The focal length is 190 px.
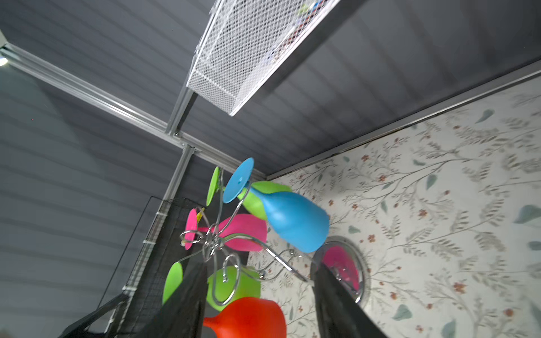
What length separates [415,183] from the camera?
15.22 inches

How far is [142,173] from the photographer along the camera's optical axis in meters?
0.69

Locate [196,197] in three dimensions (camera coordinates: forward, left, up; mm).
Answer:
(770, 260, -124)

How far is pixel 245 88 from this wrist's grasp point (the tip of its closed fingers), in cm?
29.8

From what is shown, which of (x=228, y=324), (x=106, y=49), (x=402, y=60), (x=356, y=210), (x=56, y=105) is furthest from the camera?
(x=56, y=105)

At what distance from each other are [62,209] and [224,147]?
528 mm

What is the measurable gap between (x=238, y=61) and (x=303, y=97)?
0.653ft

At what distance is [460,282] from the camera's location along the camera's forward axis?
287mm

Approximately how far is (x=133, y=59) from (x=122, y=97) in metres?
0.21

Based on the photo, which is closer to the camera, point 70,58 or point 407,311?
point 407,311

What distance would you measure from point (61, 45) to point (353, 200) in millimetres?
876

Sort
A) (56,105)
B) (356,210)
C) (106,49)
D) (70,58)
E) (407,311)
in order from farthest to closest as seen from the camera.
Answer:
(56,105), (70,58), (106,49), (356,210), (407,311)

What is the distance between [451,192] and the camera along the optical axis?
13.18 inches

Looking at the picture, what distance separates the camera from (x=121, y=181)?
64.4cm

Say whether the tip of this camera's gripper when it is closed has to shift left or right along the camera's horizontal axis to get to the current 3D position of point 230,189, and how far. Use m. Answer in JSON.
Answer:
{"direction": "left", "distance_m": 0.048}

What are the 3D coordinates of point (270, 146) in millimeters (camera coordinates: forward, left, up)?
(724, -38, 67)

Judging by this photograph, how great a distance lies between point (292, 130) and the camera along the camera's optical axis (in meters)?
0.62

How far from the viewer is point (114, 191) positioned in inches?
24.63

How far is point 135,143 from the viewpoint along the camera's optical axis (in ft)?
2.29

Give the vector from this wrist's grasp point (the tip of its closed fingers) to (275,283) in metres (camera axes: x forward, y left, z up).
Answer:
(0.503, -0.049, -0.301)

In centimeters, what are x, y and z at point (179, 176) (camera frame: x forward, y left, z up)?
(73.5, 31.1, -4.1)

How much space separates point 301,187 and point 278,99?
304 millimetres

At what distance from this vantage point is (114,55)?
1.680 ft

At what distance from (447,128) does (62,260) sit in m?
0.98

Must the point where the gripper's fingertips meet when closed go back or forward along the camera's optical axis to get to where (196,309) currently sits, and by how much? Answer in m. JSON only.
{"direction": "back", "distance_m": 0.018}

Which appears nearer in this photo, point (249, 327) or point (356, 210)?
point (249, 327)

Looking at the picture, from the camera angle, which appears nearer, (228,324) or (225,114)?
(228,324)
